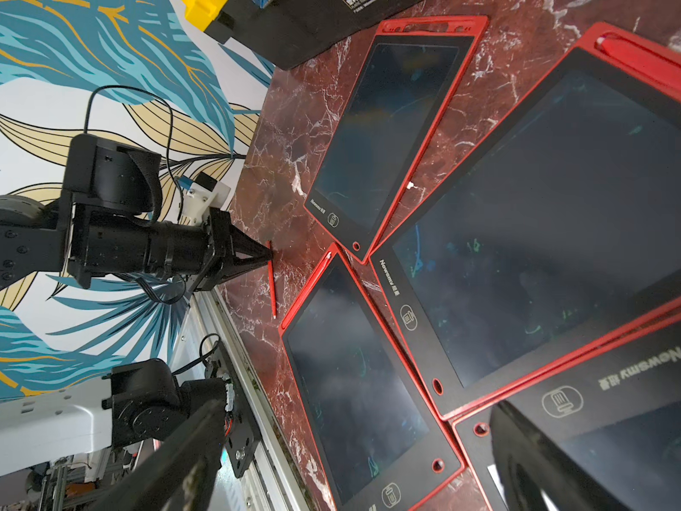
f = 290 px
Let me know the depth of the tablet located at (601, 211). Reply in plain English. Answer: Around 162 millimeters.
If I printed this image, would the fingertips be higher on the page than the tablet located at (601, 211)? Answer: No.
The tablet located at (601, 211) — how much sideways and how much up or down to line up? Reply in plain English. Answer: 138 millimeters right and 34 millimeters up, roughly.
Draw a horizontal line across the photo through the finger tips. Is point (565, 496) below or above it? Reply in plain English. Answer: In the photo, point (565, 496) is below the finger tips.
